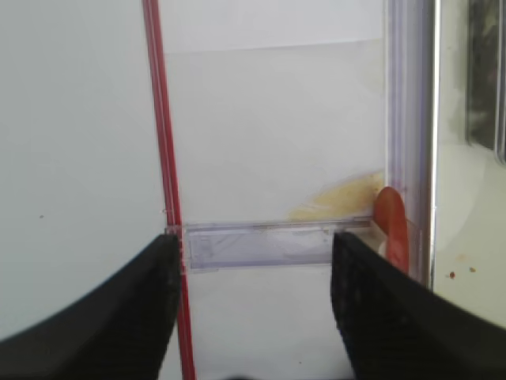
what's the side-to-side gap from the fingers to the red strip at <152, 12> It's 6.8 centimetres left.
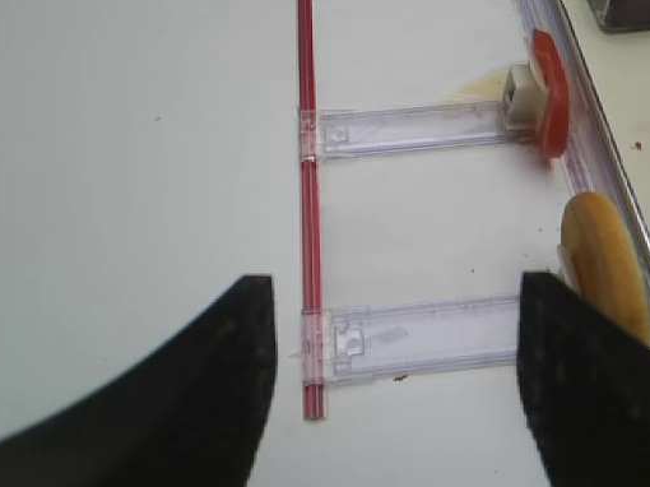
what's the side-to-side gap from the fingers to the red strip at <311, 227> It's 4.7 centimetres left.
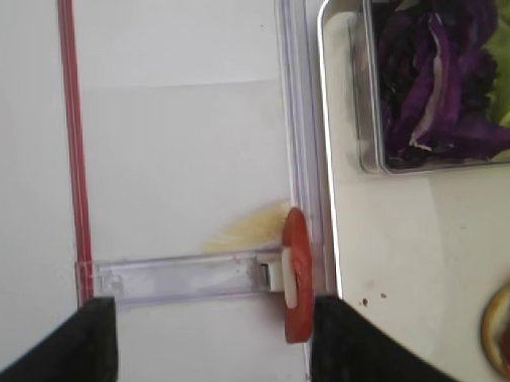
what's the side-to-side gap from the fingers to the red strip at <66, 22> It's 10.5 centimetres left.
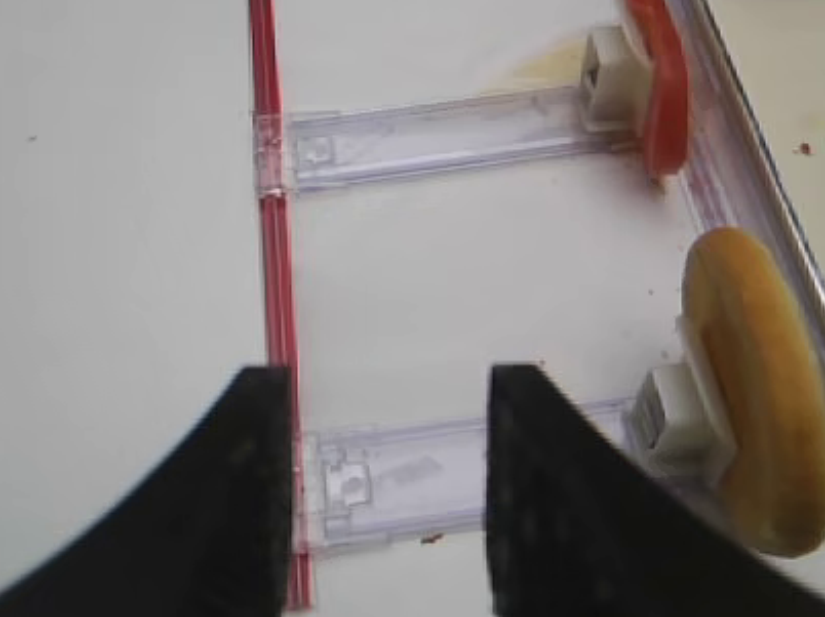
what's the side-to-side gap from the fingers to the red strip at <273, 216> It's 4.1 centimetres left.
